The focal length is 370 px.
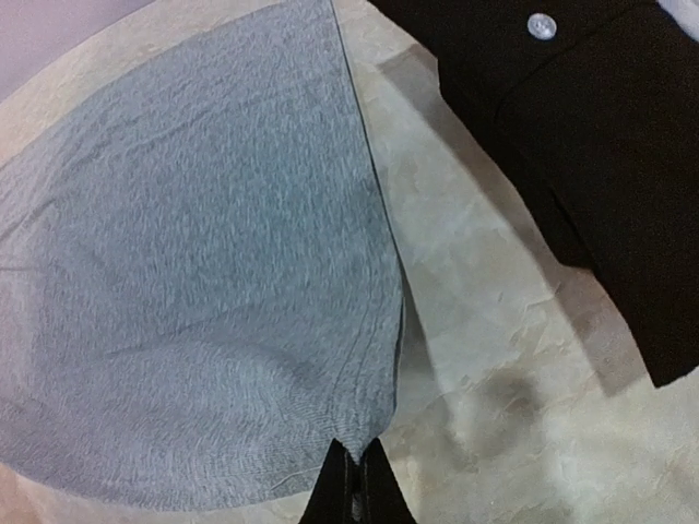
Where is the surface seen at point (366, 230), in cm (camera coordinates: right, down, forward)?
(0.9, -1.8, 22.8)

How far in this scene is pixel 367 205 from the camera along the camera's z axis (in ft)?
0.762

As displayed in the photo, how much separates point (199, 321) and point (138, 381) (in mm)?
71

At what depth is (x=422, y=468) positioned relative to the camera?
0.188 metres

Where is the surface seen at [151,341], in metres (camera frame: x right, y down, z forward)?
(-0.143, 0.058, 0.237)

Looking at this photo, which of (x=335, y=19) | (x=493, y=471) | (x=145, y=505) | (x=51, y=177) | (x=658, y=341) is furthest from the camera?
(x=51, y=177)

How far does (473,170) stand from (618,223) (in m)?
0.130

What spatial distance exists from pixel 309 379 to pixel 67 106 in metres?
0.441

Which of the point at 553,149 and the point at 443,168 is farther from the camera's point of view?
the point at 443,168

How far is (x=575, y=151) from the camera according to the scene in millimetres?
112

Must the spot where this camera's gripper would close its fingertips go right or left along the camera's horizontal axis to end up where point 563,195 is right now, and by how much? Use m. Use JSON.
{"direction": "right", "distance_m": 0.078}

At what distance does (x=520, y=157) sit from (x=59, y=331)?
0.379m

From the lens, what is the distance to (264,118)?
26.7 cm

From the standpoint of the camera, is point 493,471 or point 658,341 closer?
point 658,341

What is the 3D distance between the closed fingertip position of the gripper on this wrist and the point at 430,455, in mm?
121

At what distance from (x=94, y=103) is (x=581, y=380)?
0.515 m

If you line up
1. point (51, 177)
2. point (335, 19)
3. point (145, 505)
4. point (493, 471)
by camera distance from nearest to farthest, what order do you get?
point (493, 471)
point (145, 505)
point (335, 19)
point (51, 177)

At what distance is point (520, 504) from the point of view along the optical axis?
0.171 meters

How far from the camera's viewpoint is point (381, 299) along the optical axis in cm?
21.6

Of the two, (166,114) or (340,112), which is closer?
(340,112)

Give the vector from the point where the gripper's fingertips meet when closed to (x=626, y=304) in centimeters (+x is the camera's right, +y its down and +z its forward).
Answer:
(9.9, -3.7, 1.6)

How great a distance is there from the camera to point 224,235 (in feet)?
0.807

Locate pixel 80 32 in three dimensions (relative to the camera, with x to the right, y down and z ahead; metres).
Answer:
(-0.408, -0.344, 0.383)

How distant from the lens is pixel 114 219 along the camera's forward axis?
273 mm

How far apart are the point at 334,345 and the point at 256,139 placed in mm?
161

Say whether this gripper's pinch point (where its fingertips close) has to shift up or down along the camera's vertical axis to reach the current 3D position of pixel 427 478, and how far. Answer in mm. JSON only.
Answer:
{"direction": "down", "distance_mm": 72}

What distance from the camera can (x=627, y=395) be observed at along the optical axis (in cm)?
17.4
